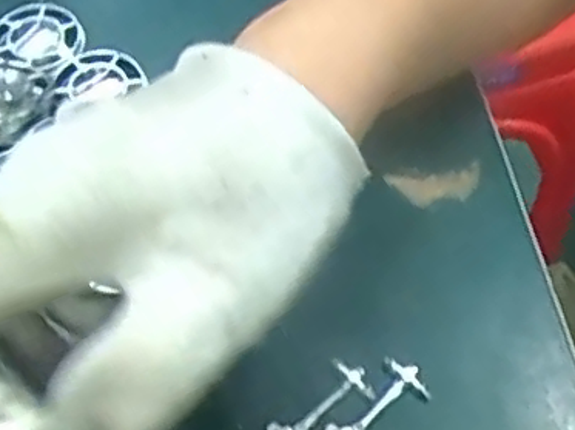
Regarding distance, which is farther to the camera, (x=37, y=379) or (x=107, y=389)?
(x=37, y=379)

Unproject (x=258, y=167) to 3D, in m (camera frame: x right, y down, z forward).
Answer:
(-0.007, -0.011, 0.214)

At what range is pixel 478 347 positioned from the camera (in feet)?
1.015

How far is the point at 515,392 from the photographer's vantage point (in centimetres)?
30.1

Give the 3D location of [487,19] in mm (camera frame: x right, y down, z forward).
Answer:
(71, -70, 324)

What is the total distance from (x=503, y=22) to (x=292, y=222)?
159mm

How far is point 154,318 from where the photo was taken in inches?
7.90

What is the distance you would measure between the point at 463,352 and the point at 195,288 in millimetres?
135

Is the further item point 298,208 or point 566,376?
point 566,376

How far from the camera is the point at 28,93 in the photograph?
13.18 inches

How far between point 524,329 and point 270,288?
0.449ft

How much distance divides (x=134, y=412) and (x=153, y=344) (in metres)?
0.016

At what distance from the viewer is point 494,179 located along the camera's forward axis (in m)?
0.346

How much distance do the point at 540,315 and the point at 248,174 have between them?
0.492 feet

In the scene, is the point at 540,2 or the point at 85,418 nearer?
the point at 85,418

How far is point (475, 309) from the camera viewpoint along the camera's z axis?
0.317 m

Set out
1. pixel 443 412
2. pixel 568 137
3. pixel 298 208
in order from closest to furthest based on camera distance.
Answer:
pixel 298 208
pixel 443 412
pixel 568 137

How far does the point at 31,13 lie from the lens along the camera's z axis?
37.9 centimetres

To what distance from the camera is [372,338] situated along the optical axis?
30.6 centimetres

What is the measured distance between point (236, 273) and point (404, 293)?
124 mm

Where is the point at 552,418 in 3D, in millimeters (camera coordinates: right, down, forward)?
(88, 68, 296)

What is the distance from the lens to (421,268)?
324 millimetres

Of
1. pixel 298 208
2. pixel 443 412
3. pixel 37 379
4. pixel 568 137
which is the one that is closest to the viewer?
pixel 298 208
